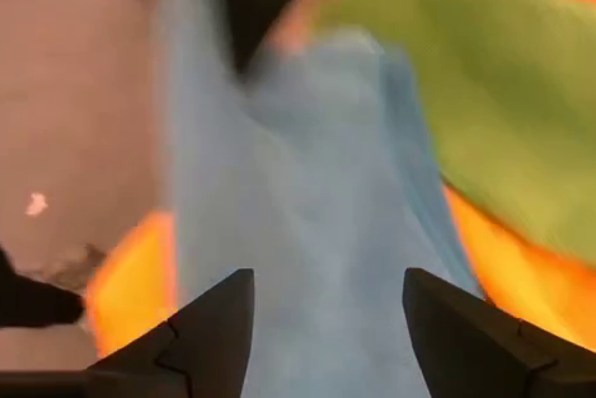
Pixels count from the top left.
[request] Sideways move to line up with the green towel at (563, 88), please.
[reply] My estimate is 109 millimetres right.
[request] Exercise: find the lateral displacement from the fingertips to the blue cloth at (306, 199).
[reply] Looks like 5 millimetres left.
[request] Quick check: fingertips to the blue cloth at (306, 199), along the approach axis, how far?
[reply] That'd be 103 millimetres.
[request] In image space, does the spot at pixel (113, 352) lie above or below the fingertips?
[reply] In the image, the spot at pixel (113, 352) is below the fingertips.
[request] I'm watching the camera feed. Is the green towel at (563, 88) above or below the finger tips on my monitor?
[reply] In the camera image, the green towel at (563, 88) is above the finger tips.
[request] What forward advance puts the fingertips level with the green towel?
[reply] The green towel: 94 millimetres.
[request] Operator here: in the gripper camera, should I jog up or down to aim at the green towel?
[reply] It's up.
